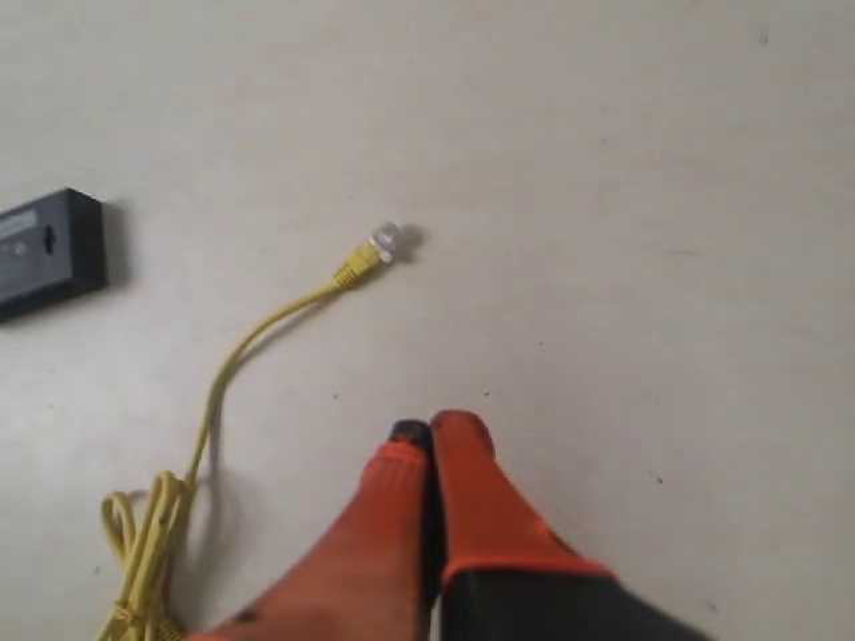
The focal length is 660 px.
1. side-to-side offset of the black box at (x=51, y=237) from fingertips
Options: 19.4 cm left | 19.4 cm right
19.4 cm left
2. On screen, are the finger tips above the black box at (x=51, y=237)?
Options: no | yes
no
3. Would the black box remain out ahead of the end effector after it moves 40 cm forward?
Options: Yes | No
No
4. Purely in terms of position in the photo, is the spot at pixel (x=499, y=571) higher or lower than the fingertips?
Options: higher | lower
lower
